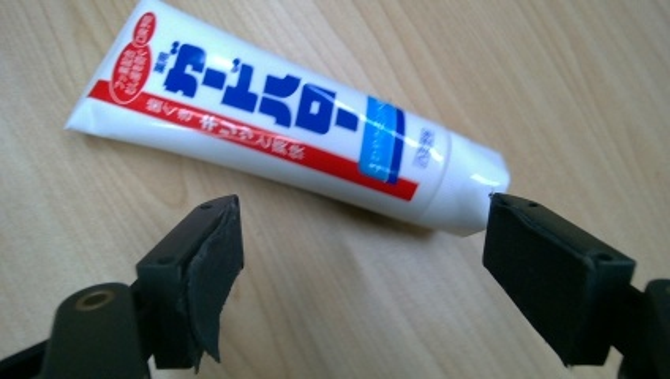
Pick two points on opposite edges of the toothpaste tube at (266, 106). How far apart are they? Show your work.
Actual size ≈ 13.9 cm
Edges: (103, 62), (506, 172)
Size in pixels = √((506 - 103)² + (172 - 62)²) = 418 px
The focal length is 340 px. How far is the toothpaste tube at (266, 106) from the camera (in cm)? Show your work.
Distance from the camera = focal length × actual size / size in pixels = 340 × 13.9 / 418 = 11.3 cm
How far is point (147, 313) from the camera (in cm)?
6.1
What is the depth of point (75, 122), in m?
0.12
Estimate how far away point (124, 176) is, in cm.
12.6
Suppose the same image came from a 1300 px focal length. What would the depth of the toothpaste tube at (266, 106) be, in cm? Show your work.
Distance from the camera = focal length × actual size / size in pixels = 1300 × 13.9 / 418 = 43.2 cm
